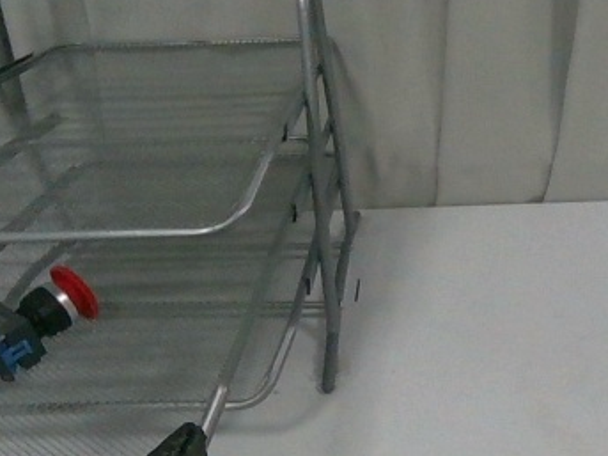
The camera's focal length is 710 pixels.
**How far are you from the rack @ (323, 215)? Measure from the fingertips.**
41.7 cm.

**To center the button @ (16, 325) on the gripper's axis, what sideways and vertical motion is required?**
22.2 cm left, 14.8 cm down.

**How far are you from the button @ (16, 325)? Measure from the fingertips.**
35.7 cm.

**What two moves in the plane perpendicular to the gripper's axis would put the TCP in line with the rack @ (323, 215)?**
7.1 cm left, 15.2 cm down.

